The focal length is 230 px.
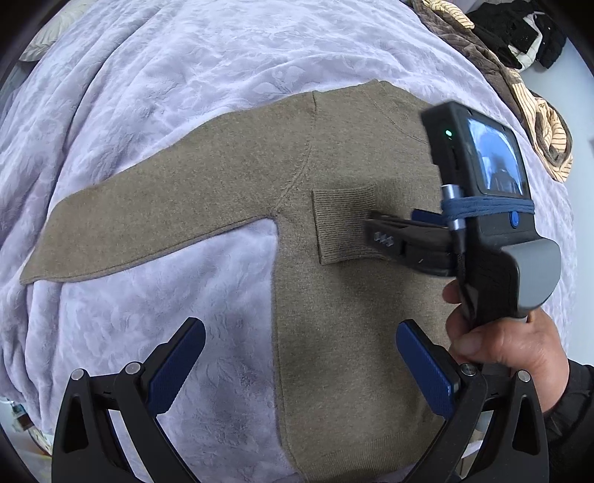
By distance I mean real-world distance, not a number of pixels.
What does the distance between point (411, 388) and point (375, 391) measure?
0.056 meters

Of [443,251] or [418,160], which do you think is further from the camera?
[418,160]

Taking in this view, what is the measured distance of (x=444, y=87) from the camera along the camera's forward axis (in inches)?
10.83

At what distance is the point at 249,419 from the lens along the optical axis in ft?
0.662

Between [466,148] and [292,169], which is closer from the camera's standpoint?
[466,148]

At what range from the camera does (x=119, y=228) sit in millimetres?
200

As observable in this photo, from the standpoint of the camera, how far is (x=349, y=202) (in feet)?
0.784

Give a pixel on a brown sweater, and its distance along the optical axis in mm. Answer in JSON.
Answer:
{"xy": [353, 316], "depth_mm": 228}

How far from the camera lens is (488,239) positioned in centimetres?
7.5

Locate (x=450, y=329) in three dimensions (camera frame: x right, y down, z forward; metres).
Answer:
(0.107, 0.054, 0.129)

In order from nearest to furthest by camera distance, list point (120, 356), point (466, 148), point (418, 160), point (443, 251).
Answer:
point (466, 148) < point (443, 251) < point (120, 356) < point (418, 160)

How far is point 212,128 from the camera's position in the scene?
0.741 ft

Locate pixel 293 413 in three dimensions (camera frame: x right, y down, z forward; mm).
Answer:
(-6, 173, 204)

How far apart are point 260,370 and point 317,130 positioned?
0.274m

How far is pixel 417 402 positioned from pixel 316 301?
0.202 metres

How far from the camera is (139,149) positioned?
0.222 meters

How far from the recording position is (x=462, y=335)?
0.116m

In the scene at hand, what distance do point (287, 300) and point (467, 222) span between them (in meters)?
0.174

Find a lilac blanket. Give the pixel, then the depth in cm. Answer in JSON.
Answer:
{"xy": [167, 93], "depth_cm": 23.0}
